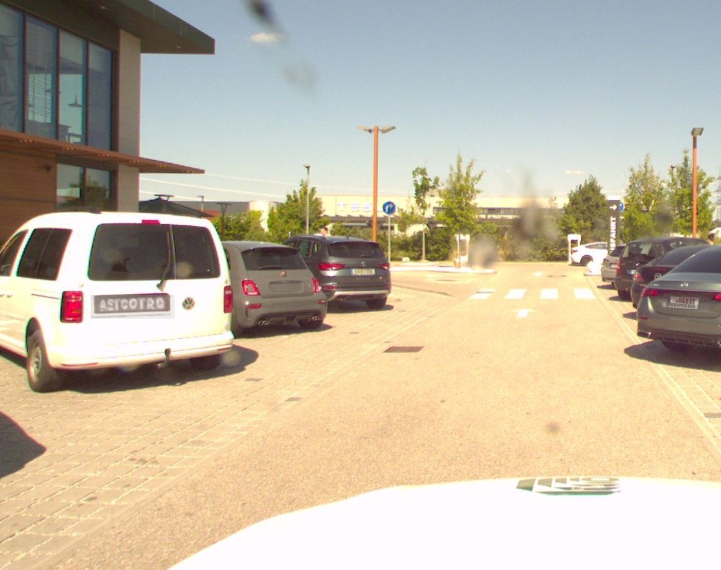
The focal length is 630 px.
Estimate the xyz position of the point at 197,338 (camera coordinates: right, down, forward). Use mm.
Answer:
(-1597, 540, 7657)

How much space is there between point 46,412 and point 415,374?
336cm

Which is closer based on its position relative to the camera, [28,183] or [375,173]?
[28,183]

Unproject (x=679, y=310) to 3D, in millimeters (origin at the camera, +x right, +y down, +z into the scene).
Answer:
(3700, 336, 6738)

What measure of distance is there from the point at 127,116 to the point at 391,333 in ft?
61.2

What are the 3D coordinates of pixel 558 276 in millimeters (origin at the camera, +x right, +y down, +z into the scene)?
(7400, -235, 22712)

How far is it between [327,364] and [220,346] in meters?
1.38

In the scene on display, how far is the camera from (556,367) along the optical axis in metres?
7.30

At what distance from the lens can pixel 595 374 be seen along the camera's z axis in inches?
269

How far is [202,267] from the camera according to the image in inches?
302

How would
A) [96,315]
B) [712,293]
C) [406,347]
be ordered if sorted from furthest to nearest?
[406,347]
[96,315]
[712,293]

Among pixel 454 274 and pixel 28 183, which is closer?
pixel 28 183

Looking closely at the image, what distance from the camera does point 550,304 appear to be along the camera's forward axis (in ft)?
48.1

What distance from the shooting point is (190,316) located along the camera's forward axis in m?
7.64

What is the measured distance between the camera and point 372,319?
12994 millimetres

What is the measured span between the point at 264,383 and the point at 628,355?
4.40m

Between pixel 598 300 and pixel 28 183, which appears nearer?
pixel 598 300

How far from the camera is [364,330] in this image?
37.6 feet

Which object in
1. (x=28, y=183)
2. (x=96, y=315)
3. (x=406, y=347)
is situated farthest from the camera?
(x=28, y=183)

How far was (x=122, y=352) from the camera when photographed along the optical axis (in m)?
7.25

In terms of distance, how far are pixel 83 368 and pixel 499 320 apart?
22.8ft

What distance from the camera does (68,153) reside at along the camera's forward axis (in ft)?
74.6

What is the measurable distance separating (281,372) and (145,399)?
1570mm
